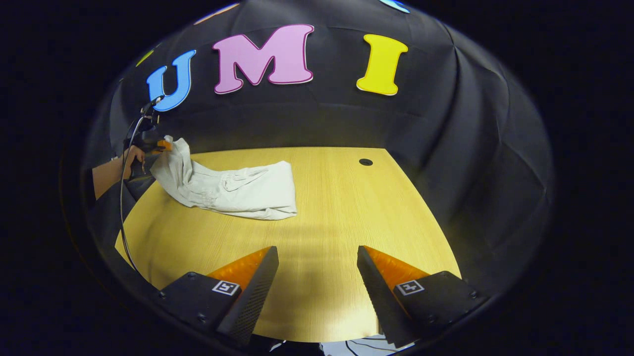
The spot at [199, 148] appears at a camera distance of 0.63 meters.
The spot at [286, 158] appears at a camera distance of 0.61 meters.
The bench @ [337, 217] appears at a camera distance of 0.38 meters.
The spot at [416, 161] appears at a camera distance of 0.62 meters.
The spot at [316, 86] appears at a camera distance of 0.45 meters.
The spot at [222, 203] appears at a camera distance of 0.39 meters.
Seen from the camera, the spot at [339, 178] lies at a depth of 0.51 meters.
By my estimate, the spot at [352, 168] is 0.56 meters from the camera.
